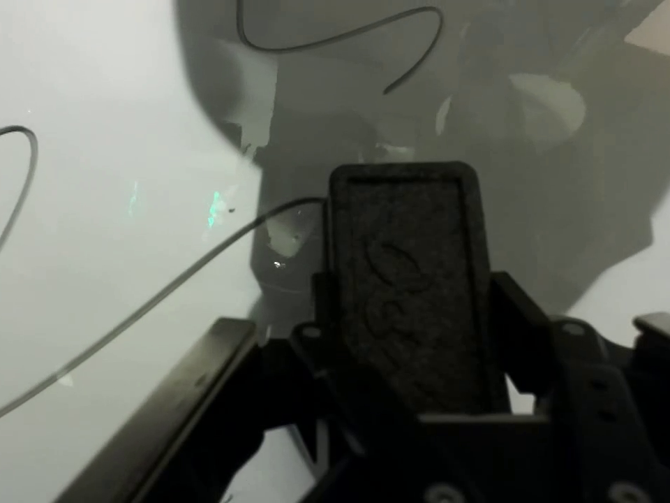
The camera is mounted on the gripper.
Does the gap between the lens and pixel (82, 484) exceed 60 mm? Answer yes or no.
yes

Does the gap between the lens and pixel (44, 267) exceed 95 mm? Answer yes or no.
yes

Does the gap between the lens and pixel (343, 244) exceed 290 mm? Answer yes or no.
no

Does the gap between the lens and pixel (34, 324) exceed 90 mm? Answer yes or no.
yes

Does the gap between the lens and pixel (456, 230) exceed 300 mm? Answer yes or no.
no

Does the gap between the lens and pixel (307, 332) exceed 200 mm? Answer yes or no.
no

